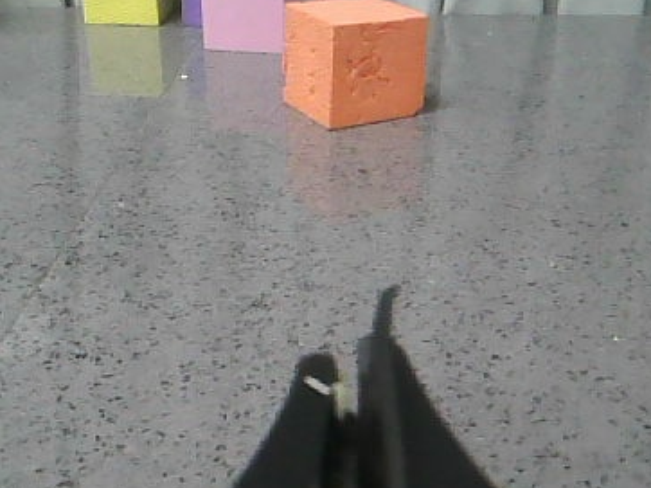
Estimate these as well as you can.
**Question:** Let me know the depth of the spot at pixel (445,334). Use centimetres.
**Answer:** About 30.9 centimetres.

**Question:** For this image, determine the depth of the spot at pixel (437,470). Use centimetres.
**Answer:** Approximately 8.5 centimetres.

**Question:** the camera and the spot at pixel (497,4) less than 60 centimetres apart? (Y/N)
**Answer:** N

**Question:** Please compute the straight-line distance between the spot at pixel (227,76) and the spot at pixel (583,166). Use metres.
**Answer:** Close to 0.249 metres.

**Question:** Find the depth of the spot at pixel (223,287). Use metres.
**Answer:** I'd estimate 0.337 metres.

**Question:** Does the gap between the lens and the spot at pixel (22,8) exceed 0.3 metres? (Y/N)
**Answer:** Y

